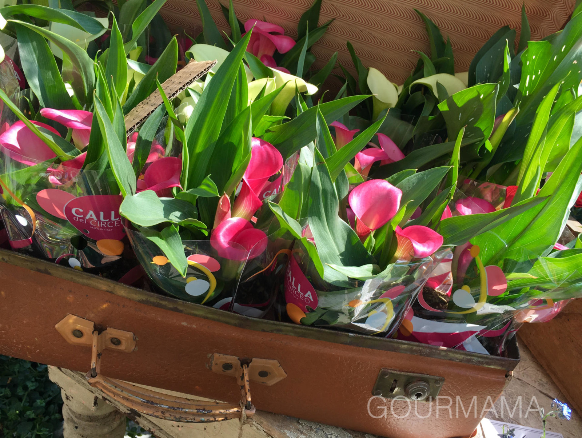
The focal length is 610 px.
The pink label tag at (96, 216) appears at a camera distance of 47 cm.
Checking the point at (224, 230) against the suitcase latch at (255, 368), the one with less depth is the point at (224, 230).
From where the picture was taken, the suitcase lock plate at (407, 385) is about 53 cm away.
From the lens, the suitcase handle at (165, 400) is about 51 cm away.
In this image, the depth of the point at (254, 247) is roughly 46 cm.
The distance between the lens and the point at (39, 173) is 46 cm.
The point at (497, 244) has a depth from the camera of 50 cm.
